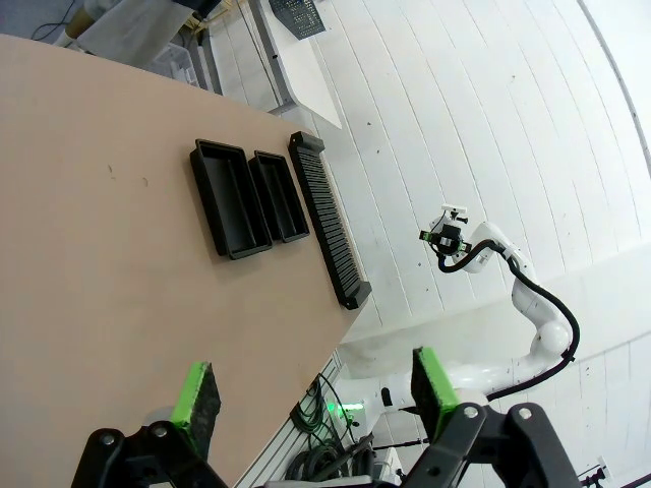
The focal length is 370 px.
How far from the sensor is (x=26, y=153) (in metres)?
0.27

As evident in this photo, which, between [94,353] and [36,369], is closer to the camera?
[36,369]

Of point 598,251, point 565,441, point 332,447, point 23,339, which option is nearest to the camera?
point 23,339

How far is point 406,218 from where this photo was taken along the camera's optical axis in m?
2.02

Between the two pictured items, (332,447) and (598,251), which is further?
(598,251)

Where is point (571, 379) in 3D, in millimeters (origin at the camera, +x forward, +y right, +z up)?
(1823, 1520, -808)

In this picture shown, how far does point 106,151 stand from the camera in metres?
0.37

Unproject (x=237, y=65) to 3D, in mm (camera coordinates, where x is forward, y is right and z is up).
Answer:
(2218, -589, 1232)

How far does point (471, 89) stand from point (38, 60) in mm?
2022

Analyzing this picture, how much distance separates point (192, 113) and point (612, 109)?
2215 millimetres

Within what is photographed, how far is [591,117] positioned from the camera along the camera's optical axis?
1.61 meters

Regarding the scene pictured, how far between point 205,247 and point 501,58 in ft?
6.59

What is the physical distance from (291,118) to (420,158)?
0.78 m

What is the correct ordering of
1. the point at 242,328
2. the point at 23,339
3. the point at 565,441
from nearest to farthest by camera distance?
the point at 23,339, the point at 242,328, the point at 565,441

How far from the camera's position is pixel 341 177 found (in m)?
2.11

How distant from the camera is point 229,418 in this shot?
0.44 meters

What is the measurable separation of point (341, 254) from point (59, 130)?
0.78 m

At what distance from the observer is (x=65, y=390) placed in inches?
9.90

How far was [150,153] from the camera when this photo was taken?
448 millimetres

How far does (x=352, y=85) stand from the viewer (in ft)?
6.60

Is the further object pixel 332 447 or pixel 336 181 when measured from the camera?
pixel 336 181

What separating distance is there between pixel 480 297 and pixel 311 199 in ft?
4.74

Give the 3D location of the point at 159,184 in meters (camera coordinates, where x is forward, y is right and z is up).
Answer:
(0.452, -0.221, 0.086)
